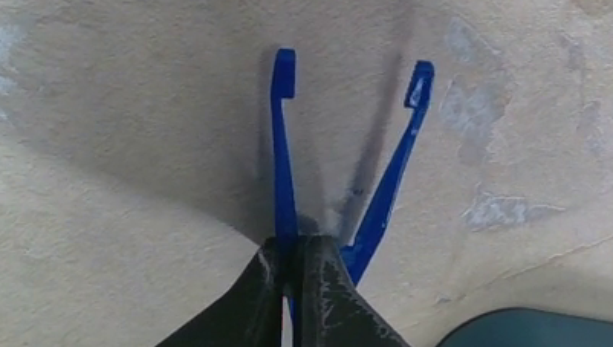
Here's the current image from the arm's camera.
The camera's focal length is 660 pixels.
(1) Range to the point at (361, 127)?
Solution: 13.6 centimeters.
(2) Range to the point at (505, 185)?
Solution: 15.8 centimeters.
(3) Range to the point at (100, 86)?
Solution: 11.7 centimeters.
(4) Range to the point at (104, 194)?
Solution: 13.4 centimeters.
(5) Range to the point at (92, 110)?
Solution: 12.0 centimeters.
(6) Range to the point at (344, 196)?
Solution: 14.8 centimeters.
